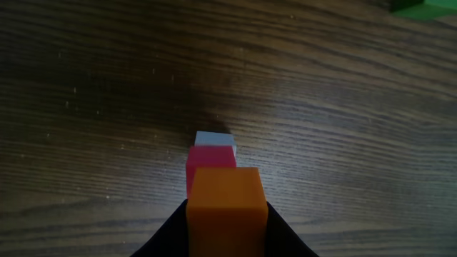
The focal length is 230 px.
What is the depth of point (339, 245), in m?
0.198
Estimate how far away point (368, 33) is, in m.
0.156
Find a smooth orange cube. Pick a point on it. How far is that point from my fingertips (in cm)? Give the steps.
Where the fingertips would meet: at (224, 214), depth: about 9.6 cm
Smooth orange cube: at (227, 208), depth: about 7.8 cm
Forward = object depth - fingertip depth = 7.8 - 9.6 = -1.8 cm
Right of the fingertips: about 0.1 cm
Down from the fingertips: about -0.9 cm
Total distance = sqrt(forward^2 + right^2 + down^2) = sqrt((-1.8)^2 + 0.1^2 + (-0.9)^2) = 2.0 cm
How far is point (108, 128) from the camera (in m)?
0.161
